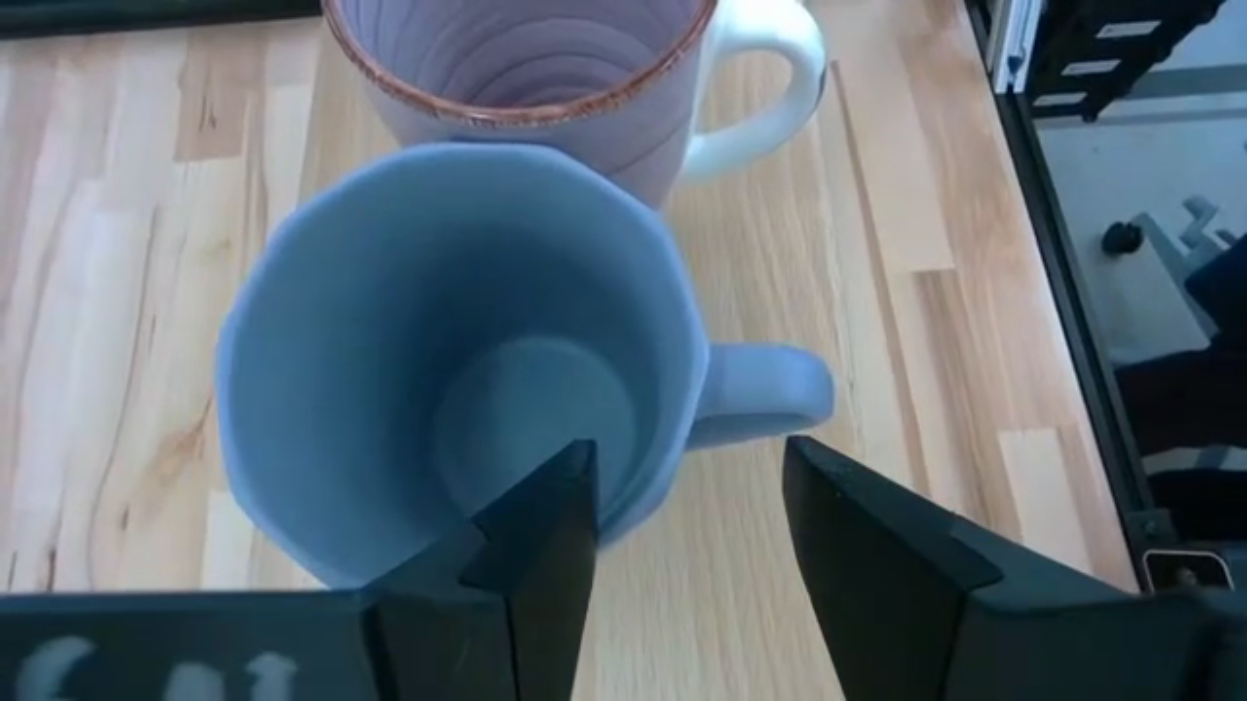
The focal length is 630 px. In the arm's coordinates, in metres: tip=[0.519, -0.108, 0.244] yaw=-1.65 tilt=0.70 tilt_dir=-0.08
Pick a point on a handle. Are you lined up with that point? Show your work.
Handle: pixel (770, 392)
Going straight down, the gripper lands at: (651, 550)
Offset right in the image ≈ 0.017 m
Offset up in the image ≈ 0.015 m
Image right, in the arm's axes = (cos(yaw), sin(yaw)) = (cos(-1.65), sin(-1.65)) = (-0.079, -0.997)
Image up, in the arm's axes = (-sin(yaw), cos(yaw)) = (0.997, -0.079)
Move = offset right · image right + offset up · image up = 0.017 · (-0.079, -0.997) + 0.015 · (0.997, -0.079) = (0.014, -0.018) m
Target = tip + move = (0.519, -0.108) + (0.014, -0.018) = (0.533, -0.126) m
Length of the move = √(0.014² + (-0.018)²) = 0.023 m
Lined up (within 0.02 m)? 0.023 ≥ 0.02, so no
